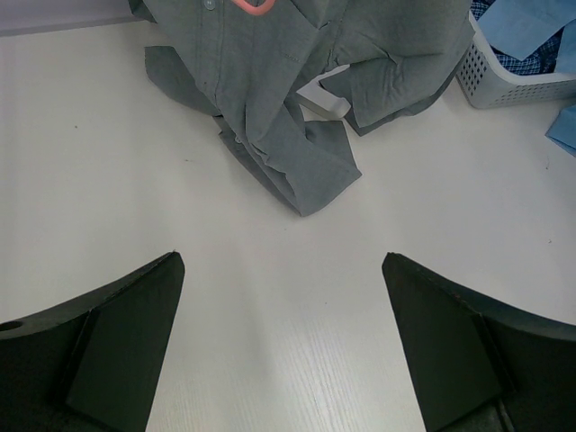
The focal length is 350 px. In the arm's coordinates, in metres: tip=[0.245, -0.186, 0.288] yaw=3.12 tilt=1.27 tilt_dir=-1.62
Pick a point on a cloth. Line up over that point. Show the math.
Cloth: pixel (240, 67)
Spot straight below the gripper: (262, 329)
Gap right in the picture ≈ -0.037 m
Gap up in the picture ≈ 0.251 m
Picture right, in the arm's axes = (cos(yaw), sin(yaw)) = (cos(3.12), sin(3.12)) = (-1.000, 0.022)
Picture up, in the arm's axes = (-sin(yaw), cos(yaw)) = (-0.022, -1.000)
Move = gap right · picture right + gap up · picture up = -0.037 · (-1.000, 0.022) + 0.251 · (-0.022, -1.000) = (0.031, -0.252) m
Goal = tip + move = (0.245, -0.186) + (0.031, -0.252) = (0.276, -0.438) m
Length of the move = √(0.031² + (-0.252)²) = 0.254 m
Lined up before moving (within 0.02 m)? 0.254 ≥ 0.02, so no
